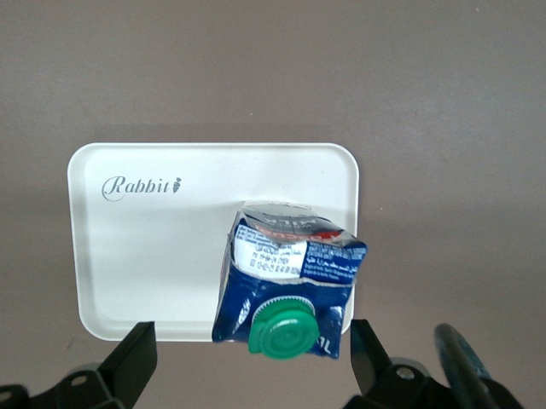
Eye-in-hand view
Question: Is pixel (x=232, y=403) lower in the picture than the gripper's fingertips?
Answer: yes

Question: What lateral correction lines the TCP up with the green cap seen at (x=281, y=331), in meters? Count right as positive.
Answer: 0.014

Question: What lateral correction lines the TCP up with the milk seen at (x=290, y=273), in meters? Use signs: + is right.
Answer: 0.018

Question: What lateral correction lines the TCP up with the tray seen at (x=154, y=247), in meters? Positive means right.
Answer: -0.118

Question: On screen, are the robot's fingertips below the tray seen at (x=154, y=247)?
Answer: yes

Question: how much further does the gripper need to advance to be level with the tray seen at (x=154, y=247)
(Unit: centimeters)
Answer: 19.7

